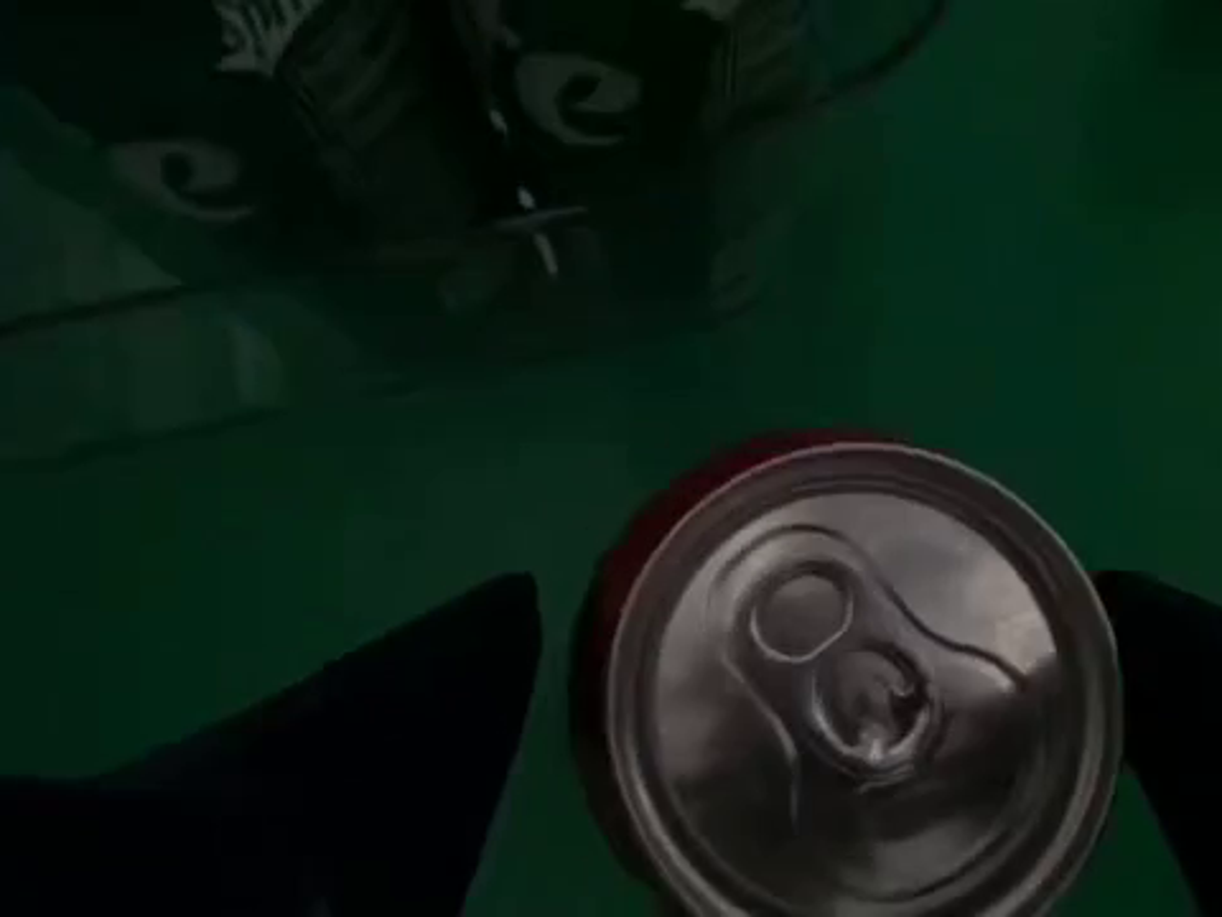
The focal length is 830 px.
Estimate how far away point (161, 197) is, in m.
0.130
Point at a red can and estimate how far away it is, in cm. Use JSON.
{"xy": [849, 711], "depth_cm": 8.5}
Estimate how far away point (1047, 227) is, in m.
0.234
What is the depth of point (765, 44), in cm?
11.9
